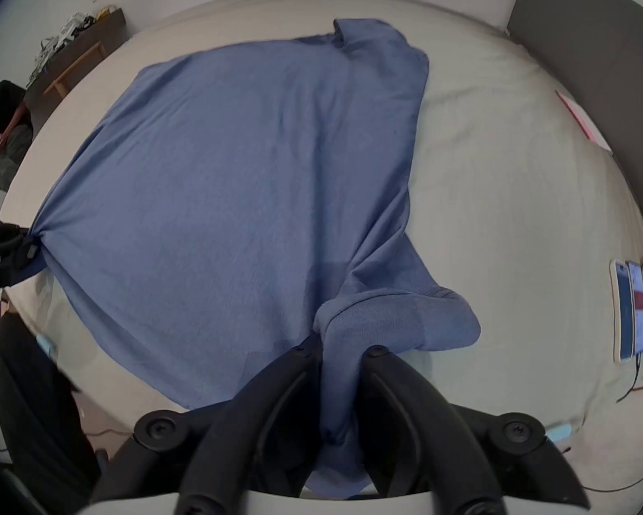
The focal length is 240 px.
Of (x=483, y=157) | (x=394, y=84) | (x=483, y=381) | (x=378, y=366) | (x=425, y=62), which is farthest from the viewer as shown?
(x=425, y=62)

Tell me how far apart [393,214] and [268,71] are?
0.909 ft

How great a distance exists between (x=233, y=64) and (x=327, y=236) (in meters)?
0.341

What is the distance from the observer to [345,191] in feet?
0.622

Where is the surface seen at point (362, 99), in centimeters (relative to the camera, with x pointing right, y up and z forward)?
(4.5, 18.4, 23.1)

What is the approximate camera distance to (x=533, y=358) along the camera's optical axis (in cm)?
14.7

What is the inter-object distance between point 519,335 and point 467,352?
61 mm

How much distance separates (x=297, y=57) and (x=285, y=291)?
1.132 ft

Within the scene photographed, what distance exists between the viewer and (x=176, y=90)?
0.262m

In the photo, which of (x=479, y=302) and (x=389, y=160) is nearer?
(x=479, y=302)

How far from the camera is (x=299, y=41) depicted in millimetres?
300

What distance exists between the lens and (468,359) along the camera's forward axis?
154mm

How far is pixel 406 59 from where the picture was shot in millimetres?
255

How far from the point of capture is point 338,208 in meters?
0.183

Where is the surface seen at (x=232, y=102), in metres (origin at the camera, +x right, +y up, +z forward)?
(-0.118, 0.192, 0.240)

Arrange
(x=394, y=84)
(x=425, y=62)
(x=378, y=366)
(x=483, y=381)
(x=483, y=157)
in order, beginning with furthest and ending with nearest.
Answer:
(x=425, y=62) → (x=394, y=84) → (x=483, y=157) → (x=483, y=381) → (x=378, y=366)

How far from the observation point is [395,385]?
0.223 ft

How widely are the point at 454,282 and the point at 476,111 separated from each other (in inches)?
10.47

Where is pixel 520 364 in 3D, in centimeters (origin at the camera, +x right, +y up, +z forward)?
(17.6, -10.3, 14.7)

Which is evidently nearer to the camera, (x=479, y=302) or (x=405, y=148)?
(x=479, y=302)

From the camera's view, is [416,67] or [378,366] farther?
[416,67]

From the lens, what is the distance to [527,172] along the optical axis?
0.206 meters

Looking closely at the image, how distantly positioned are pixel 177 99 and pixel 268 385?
1.254 feet
